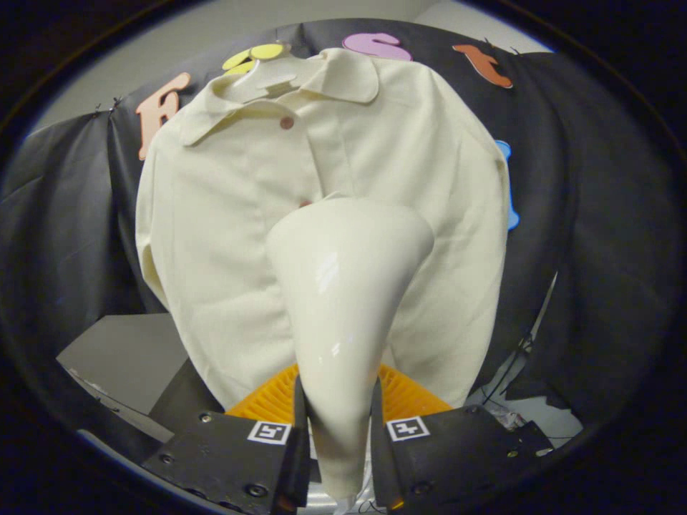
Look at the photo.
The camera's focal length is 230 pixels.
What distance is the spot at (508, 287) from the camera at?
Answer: I'd estimate 48.9 centimeters.
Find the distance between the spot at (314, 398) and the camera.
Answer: I'd say 9.3 centimeters.
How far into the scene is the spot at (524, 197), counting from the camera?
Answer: Looks like 43.9 centimeters.
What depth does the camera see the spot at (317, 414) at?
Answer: That's 9.0 centimeters.
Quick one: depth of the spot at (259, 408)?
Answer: Approximately 7.6 centimeters.
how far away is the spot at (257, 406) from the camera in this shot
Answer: Depth: 7.8 centimeters.
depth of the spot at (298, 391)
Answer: Close to 9.4 centimeters.
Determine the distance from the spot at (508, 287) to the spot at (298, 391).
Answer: It's about 59.4 centimeters.
